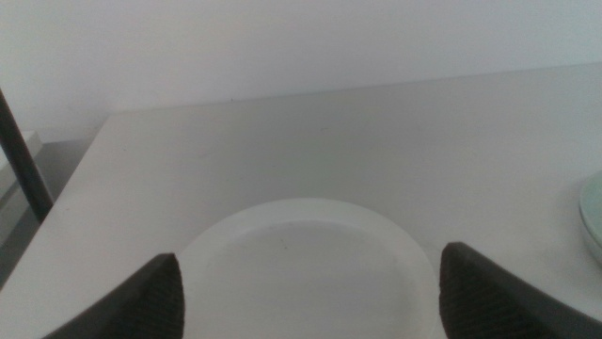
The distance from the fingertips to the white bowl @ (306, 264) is 0.210 m.
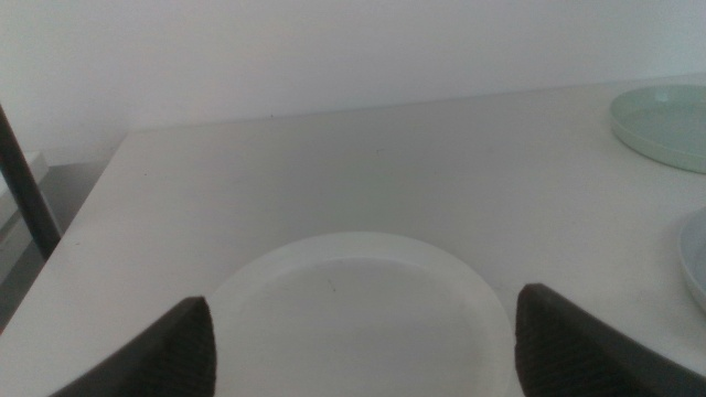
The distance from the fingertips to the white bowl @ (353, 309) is 0.208 m.
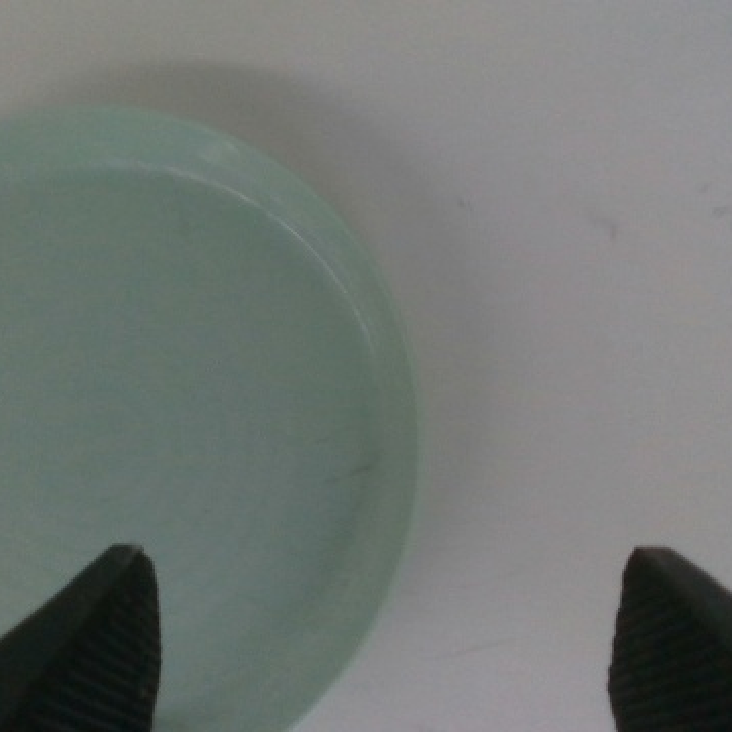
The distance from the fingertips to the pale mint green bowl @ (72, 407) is 0.159 m.
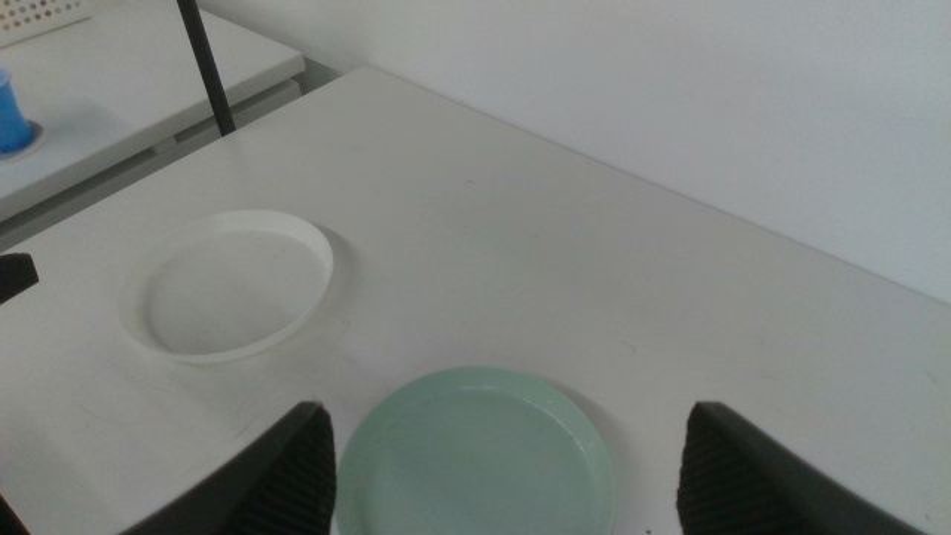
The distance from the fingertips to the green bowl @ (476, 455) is 0.377 m.
